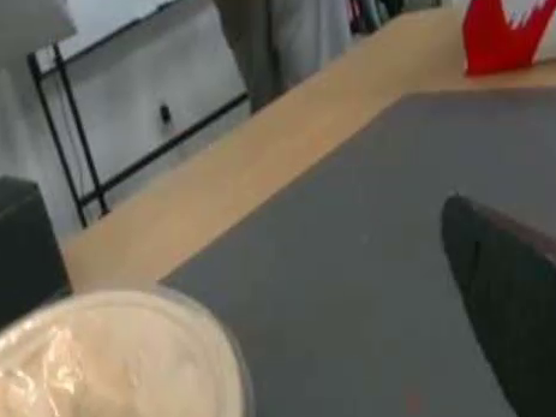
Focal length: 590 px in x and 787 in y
In the real scene, the surface at (x=285, y=315) and the surface at (x=545, y=89) are separated by 12.3 in, point to point.
Along the camera's viewing axis, the surface at (x=119, y=410) is 12.7 in out.
A string stretched from the surface at (x=393, y=216) to the surface at (x=305, y=197) would measure 4.3 in.
The distance between the lens and the surface at (x=119, y=344) is 13.2 in.
The distance separating the surface at (x=119, y=410) and the surface at (x=145, y=124) is roughly 112.0 in.
In camera coordinates, the surface at (x=145, y=124) has a depth of 120.7 in.
The range from the camera to the surface at (x=393, y=216) is 18.9 in.
Between the surface at (x=305, y=197) and the surface at (x=285, y=315), the one that comes first in depth is the surface at (x=285, y=315).
